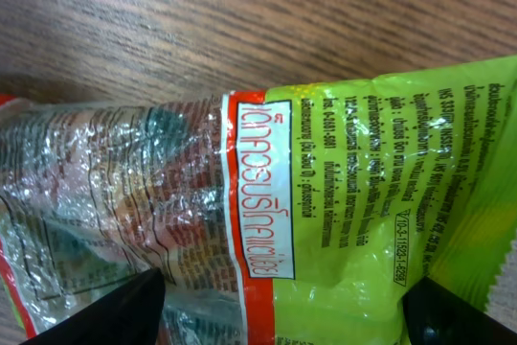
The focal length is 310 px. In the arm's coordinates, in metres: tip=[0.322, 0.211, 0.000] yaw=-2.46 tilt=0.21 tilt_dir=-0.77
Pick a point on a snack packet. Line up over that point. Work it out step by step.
Snack packet: pixel (300, 195)
Going straight down, the gripper lands at: (282, 285)
Offset right in the picture ~ 0.004 m
Offset up in the picture ~ 0.034 m
Picture right, in the arm's axes = (cos(yaw), sin(yaw)) = (cos(-2.46), sin(-2.46)) = (-0.777, -0.630)
Picture up, in the arm's axes = (-sin(yaw), cos(yaw)) = (0.630, -0.777)
Move = offset right * picture right + offset up * picture up = 0.004 * (-0.777, -0.630) + 0.034 * (0.630, -0.777) = (0.018, -0.029) m
Goal = tip + move = (0.322, 0.211) + (0.018, -0.029) = (0.340, 0.182) m
Distance to move = sqrt(0.018**2 + (-0.029)**2) = 0.034 m
Lined up before moving (within 0.02 m)? 0.034 >= 0.02, so no
